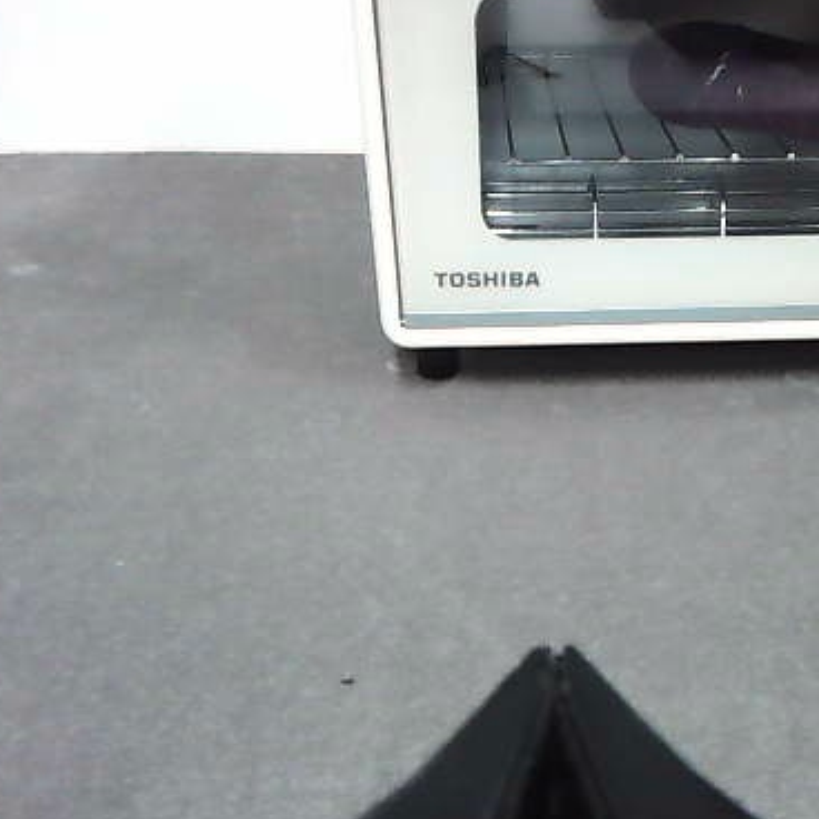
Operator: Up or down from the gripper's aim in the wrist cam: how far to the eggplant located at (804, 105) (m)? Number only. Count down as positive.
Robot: -0.07
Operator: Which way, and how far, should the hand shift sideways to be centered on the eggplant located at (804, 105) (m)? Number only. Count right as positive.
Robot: 0.09
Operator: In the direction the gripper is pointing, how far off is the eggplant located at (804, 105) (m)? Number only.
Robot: 0.29
